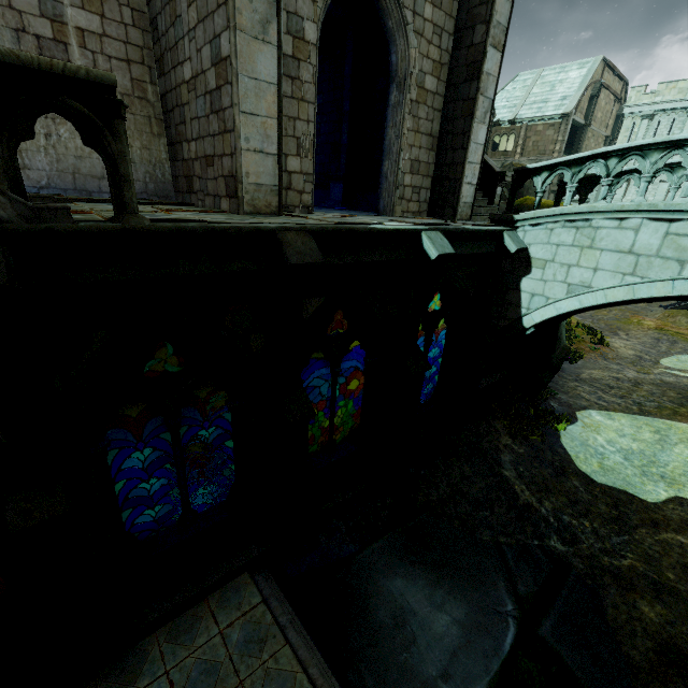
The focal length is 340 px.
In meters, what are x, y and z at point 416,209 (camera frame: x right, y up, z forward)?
(2.20, 4.08, 10.41)

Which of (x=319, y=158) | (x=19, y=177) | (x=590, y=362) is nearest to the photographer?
(x=19, y=177)

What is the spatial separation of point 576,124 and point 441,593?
4867 cm

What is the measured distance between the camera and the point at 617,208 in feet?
23.6

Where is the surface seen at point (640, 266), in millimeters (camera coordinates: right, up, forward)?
(6235, 1641, 7242)

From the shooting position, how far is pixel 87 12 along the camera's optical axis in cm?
679

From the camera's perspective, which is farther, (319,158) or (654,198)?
(654,198)

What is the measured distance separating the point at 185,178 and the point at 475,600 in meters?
10.6

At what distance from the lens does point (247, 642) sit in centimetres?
550

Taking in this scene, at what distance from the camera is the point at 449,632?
6.07 meters

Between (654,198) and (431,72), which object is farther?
(654,198)

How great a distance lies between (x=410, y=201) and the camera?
10109 millimetres

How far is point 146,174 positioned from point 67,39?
2.51 m

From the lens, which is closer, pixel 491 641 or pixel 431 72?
pixel 491 641

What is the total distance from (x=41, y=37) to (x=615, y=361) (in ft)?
75.4

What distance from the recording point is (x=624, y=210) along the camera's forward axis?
7141mm

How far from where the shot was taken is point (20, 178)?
308 cm

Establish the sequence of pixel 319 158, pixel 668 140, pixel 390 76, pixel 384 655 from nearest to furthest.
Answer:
pixel 384 655 → pixel 668 140 → pixel 390 76 → pixel 319 158

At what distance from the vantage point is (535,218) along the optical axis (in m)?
8.48

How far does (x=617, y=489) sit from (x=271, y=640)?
30.2 feet

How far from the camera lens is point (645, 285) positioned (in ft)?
23.7

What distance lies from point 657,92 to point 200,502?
49714 mm

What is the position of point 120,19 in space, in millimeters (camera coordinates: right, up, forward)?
(-4618, 6709, 7121)
